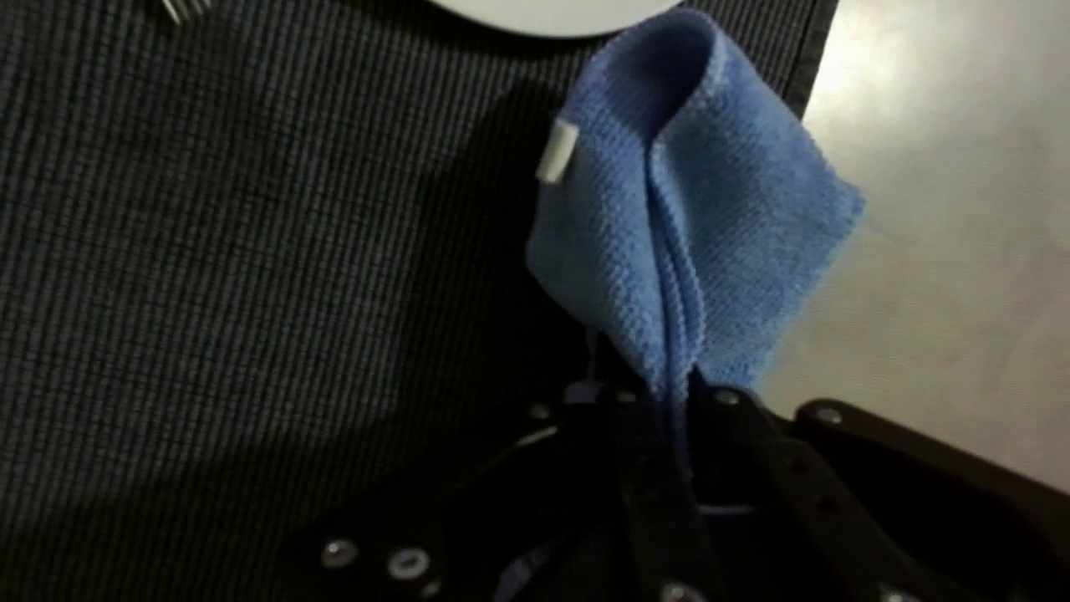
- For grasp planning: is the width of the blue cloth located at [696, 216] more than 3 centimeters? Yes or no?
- Yes
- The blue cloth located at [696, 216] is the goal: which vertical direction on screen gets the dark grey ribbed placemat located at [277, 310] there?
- Up
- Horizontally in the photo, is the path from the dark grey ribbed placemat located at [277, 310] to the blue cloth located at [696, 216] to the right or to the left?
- Right
